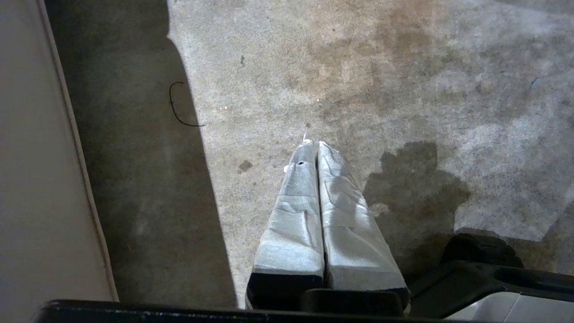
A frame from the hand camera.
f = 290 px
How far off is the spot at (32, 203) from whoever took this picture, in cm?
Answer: About 30.2 cm from the camera.
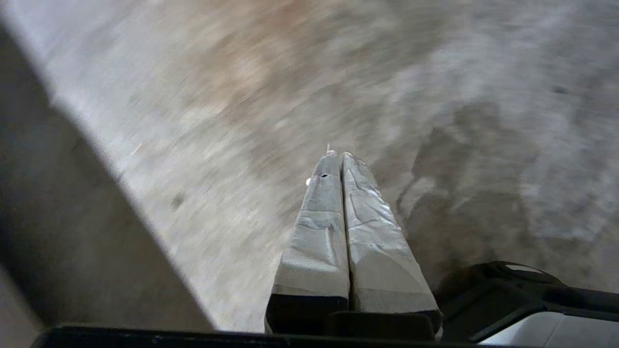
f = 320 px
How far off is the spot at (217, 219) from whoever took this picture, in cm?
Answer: About 55.0 cm from the camera.
